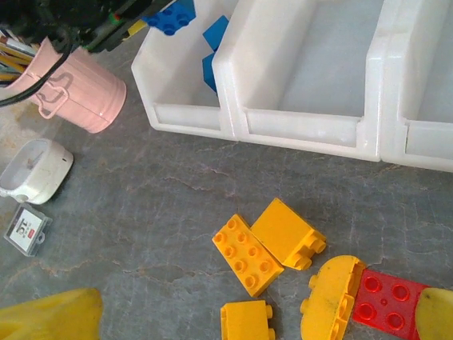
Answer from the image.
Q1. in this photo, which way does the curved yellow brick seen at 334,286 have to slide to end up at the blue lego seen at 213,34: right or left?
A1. left

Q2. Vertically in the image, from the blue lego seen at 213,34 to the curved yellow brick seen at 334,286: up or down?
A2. down

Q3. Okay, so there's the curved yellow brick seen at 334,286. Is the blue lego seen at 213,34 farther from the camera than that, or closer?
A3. farther

